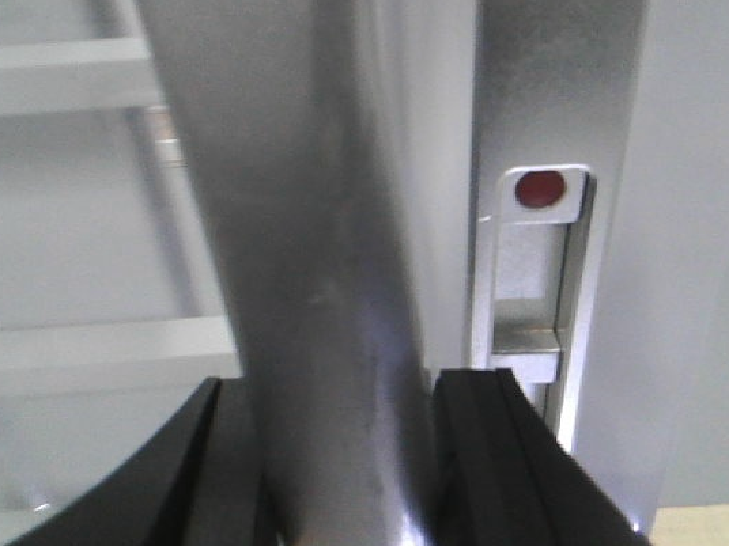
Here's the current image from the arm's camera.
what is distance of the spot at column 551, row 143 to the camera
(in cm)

18.4 cm

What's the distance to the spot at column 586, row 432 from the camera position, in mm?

236 mm

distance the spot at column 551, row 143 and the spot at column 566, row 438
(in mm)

108 mm

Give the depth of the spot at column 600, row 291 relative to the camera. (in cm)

20.6 cm

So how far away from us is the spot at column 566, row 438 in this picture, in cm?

23.6 cm

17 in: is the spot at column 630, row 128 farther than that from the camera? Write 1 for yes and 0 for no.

0

